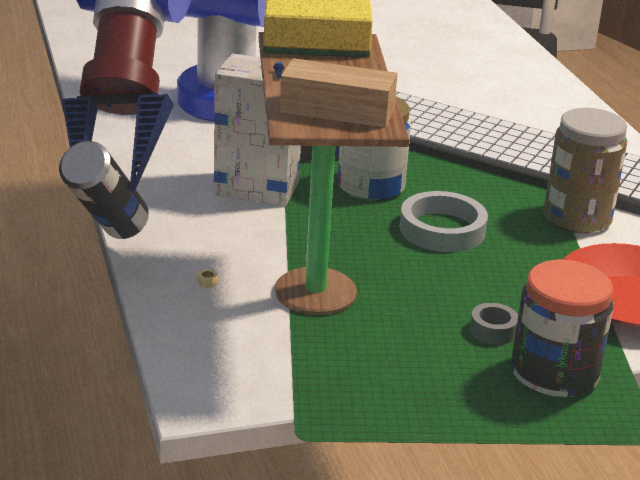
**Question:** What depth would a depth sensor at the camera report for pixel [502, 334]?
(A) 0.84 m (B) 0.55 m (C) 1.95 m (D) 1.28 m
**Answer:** (D)

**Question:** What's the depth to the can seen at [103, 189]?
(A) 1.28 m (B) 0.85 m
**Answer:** (A)

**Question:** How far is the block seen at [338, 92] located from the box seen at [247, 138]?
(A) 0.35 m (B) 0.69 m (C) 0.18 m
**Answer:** (A)

